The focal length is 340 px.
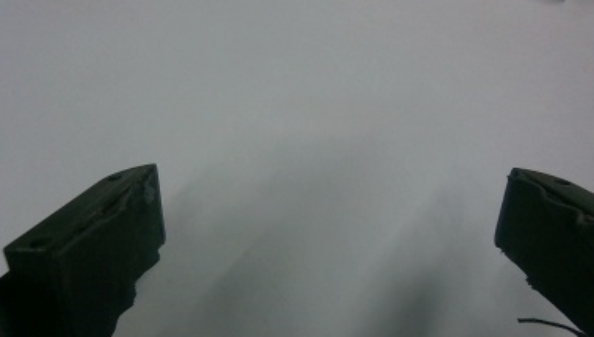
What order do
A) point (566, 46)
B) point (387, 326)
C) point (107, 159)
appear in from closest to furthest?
point (387, 326)
point (107, 159)
point (566, 46)

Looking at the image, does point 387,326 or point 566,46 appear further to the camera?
point 566,46

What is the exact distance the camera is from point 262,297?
0.114 meters

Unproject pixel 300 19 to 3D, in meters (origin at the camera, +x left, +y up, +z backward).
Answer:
(-0.002, 0.082, -0.186)

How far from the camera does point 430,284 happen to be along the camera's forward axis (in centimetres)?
11.4

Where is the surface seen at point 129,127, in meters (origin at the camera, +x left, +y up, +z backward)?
(0.075, 0.018, -0.152)

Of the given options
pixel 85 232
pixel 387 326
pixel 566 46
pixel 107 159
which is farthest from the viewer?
pixel 566 46

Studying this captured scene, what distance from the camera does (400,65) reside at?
0.166m

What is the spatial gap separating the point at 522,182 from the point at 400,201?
5.3 centimetres

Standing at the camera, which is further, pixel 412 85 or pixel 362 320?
pixel 412 85

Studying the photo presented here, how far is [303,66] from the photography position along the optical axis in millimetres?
167

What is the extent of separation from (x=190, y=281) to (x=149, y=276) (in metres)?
0.015

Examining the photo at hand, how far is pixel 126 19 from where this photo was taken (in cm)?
19.2

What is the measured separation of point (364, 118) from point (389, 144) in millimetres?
17

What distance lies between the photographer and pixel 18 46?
182mm

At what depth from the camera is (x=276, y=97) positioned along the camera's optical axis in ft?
0.518

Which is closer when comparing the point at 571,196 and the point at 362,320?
the point at 571,196

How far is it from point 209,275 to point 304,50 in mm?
117

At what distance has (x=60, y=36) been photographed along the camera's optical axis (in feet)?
0.609

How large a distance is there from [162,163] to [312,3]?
0.406 ft

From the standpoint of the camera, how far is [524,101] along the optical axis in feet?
0.503

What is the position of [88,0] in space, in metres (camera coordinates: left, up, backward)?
(0.125, 0.101, -0.203)

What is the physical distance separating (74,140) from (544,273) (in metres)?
0.174
